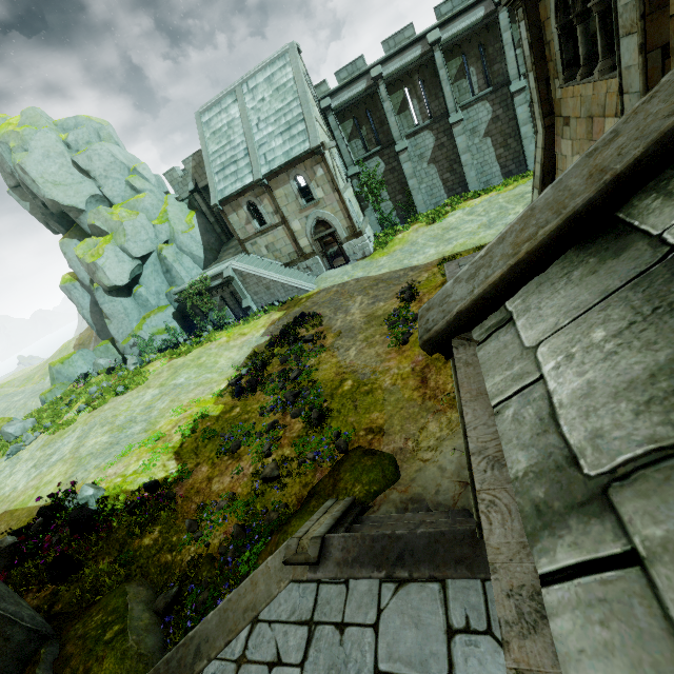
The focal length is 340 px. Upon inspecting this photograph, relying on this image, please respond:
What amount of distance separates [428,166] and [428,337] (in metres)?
25.1

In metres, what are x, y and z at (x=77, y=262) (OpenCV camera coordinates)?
(-21.76, -6.22, 28.25)

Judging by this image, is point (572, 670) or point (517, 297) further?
point (517, 297)

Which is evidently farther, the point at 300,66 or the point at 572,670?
the point at 300,66

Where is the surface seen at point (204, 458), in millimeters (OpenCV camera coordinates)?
(-4627, 4258, 11797)

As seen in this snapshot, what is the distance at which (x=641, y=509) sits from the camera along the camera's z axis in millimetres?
1070

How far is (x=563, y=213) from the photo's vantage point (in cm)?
206

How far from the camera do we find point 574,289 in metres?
1.92

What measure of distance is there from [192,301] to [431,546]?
79.6ft

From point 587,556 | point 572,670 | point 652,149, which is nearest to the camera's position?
point 572,670

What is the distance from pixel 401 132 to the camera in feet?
76.6

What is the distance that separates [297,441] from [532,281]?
9.31 metres

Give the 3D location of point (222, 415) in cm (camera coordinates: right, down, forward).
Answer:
(-463, 318, 1366)

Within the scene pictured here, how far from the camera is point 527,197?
18203 mm

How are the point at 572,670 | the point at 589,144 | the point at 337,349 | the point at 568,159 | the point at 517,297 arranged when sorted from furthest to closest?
the point at 337,349
the point at 568,159
the point at 589,144
the point at 517,297
the point at 572,670

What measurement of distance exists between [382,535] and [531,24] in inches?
463

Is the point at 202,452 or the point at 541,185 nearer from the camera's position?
the point at 541,185

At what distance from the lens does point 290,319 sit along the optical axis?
2014 centimetres

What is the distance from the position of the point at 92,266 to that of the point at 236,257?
10.0 m

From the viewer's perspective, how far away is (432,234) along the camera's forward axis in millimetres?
21281

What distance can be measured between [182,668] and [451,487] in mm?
5419

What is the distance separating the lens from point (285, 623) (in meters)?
5.23

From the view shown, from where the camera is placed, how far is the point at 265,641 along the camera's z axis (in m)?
5.14
